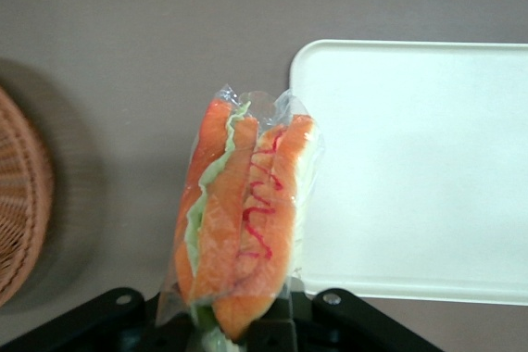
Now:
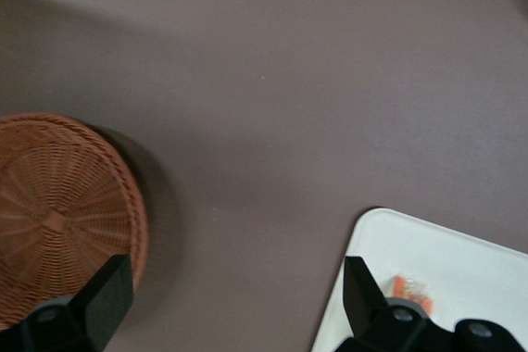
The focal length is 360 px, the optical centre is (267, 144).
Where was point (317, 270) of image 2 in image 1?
hidden
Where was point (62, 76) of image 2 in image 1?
out of view
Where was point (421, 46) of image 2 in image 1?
out of view
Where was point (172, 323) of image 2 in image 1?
[122, 261]
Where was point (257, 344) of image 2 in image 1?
hidden
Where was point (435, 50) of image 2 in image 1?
out of view
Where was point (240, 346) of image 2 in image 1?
hidden
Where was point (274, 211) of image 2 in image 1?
[195, 89]
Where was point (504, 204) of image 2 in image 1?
out of view
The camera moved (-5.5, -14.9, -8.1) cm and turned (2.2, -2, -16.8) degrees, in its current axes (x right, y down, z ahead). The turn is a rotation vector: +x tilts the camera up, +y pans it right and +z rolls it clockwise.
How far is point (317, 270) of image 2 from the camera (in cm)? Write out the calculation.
In image 1: hidden, so can't triangulate
Estimated depth ≈ 46.4 cm
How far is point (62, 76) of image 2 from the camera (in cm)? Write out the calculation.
In image 1: out of view, so can't triangulate
Estimated depth ≈ 49.5 cm
